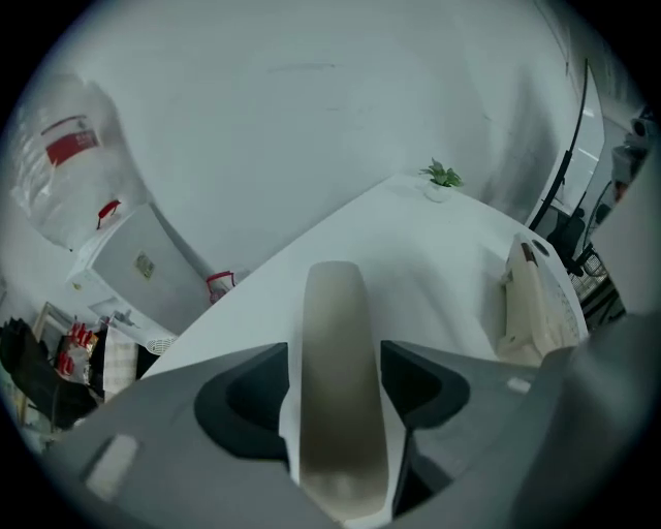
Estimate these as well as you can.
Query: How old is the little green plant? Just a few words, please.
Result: Can't tell from the photo.
Query: When you look at this photo, can you tell me which of the two, the spot at (287,126) or the spot at (383,177), is positioned farther away from the camera that took it?
Result: spot at (383,177)
Query: How far off is the spot at (383,177) from the spot at (333,300), in millimetres?
Result: 522
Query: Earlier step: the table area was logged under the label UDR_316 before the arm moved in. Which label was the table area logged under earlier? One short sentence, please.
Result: The table area was logged under the label UDR_316.
Query: How far is the spot at (382,242) to the spot at (293,353), in millimetres?
Result: 182
Query: For the spot at (293,353) and the spot at (333,300), whose distance to the camera is larger?
Result: spot at (293,353)
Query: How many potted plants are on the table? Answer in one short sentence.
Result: There is one potted plant on the table.
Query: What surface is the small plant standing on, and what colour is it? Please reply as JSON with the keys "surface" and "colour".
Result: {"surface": "table", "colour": "white"}
